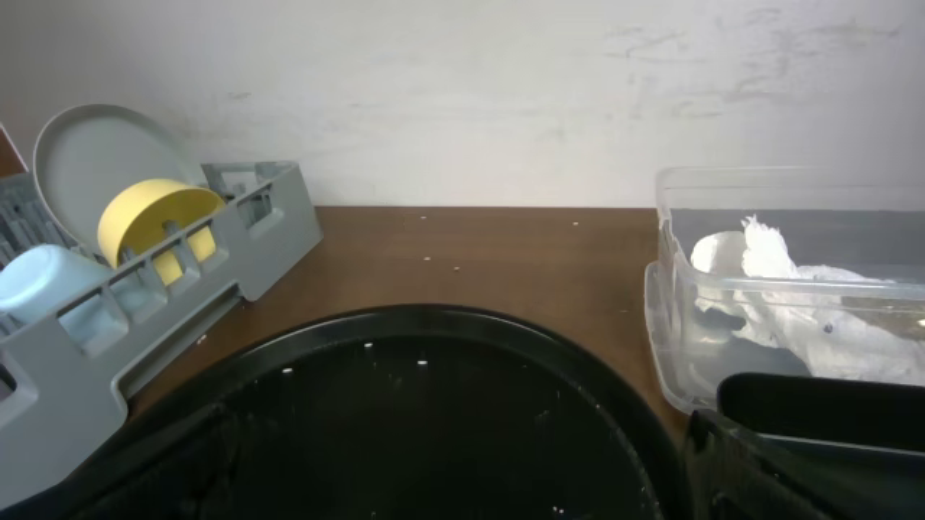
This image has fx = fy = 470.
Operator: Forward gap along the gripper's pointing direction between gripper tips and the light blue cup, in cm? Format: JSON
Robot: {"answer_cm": 22.8}
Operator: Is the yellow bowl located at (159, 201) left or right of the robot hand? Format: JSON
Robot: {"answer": "left"}
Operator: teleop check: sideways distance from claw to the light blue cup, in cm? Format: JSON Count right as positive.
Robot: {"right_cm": -29.8}
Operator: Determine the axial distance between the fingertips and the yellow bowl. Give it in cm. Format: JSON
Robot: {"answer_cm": 33.4}
